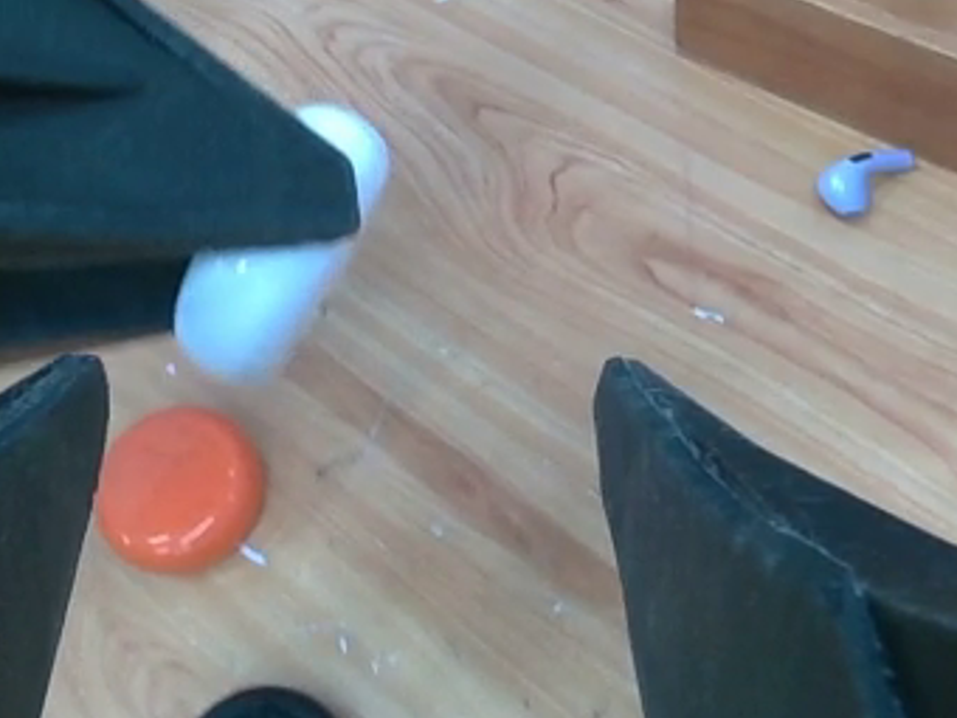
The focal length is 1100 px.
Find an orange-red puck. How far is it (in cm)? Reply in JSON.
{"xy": [181, 502], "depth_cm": 30.9}
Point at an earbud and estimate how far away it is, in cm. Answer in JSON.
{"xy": [843, 187], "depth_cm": 33.2}
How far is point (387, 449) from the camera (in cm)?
32.6
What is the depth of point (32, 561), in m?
0.120
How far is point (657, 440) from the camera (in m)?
0.115
